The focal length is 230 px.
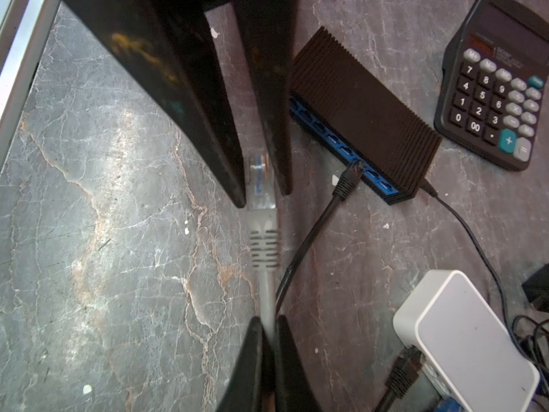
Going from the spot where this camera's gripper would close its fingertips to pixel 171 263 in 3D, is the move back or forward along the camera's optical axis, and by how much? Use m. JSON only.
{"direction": "forward", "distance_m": 0.062}

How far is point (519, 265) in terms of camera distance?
249 mm

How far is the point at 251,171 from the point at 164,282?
110 mm

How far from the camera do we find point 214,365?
0.156 metres

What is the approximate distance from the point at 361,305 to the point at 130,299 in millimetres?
171

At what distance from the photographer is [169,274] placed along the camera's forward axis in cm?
15.6

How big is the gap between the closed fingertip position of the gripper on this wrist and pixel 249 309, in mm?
76

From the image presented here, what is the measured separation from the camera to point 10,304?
130 millimetres

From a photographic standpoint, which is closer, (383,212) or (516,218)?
(383,212)

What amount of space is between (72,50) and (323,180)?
0.212m

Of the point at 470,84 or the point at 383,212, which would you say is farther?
the point at 470,84

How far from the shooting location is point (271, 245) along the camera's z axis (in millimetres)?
87

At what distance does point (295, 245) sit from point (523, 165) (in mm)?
268

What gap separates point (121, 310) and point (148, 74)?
14.4 cm

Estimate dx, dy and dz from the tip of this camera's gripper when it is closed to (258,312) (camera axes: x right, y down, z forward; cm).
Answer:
(-0.6, 2.4, 7.4)

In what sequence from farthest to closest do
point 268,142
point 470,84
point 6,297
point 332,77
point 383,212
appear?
1. point 470,84
2. point 383,212
3. point 332,77
4. point 6,297
5. point 268,142

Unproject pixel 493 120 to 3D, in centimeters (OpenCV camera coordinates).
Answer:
(22.5, -8.3, 24.6)

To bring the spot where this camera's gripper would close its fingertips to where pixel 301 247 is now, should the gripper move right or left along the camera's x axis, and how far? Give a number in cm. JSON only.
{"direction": "right", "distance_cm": 2.6}

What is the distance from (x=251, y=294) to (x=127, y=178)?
0.384ft

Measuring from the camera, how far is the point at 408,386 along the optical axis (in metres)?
0.174

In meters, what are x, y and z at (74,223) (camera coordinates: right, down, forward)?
(-0.130, 0.011, 0.145)

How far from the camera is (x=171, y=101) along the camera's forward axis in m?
0.063

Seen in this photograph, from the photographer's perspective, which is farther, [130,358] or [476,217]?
[476,217]

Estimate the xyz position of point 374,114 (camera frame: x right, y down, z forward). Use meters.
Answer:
(0.083, -0.071, 0.194)

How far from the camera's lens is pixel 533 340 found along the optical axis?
214 millimetres

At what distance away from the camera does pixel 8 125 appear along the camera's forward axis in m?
0.142

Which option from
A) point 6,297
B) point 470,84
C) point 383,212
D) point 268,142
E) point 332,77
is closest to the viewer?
point 268,142
